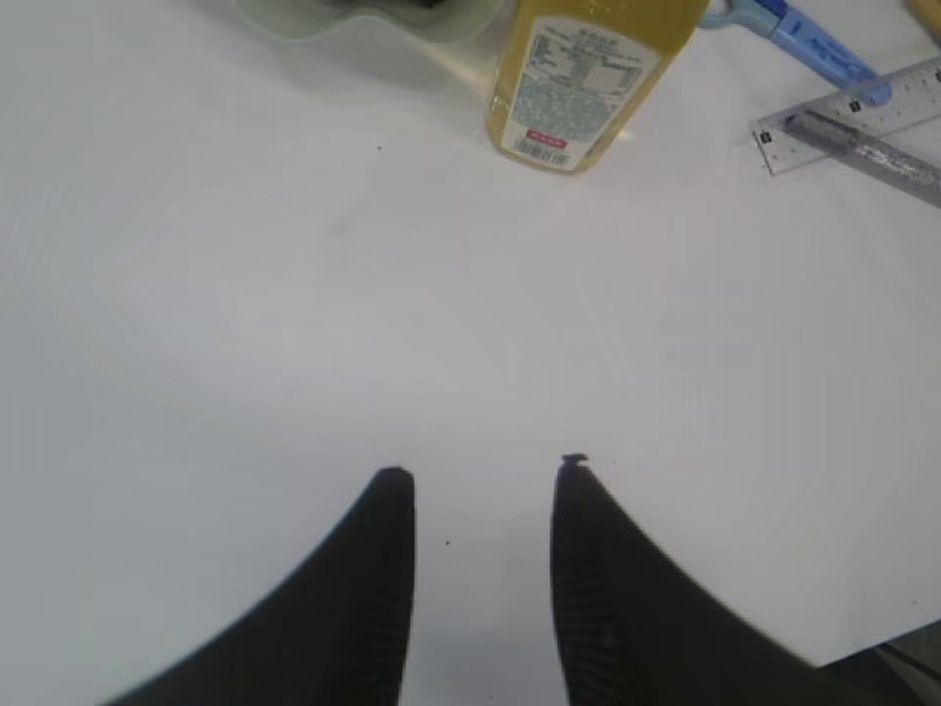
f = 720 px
The blue scissors sits 13.6 inches from the gripper's fingertips.
On the wrist cam picture, the yellow bottle seen at column 582, row 62 is away from where the fingers aim, vertically, by 2.7 inches up.
Relative to the jaws and in their own frame, the ruler seen at column 913, row 106 is 8.7 inches right, 1.8 inches up and 11.4 inches forward.
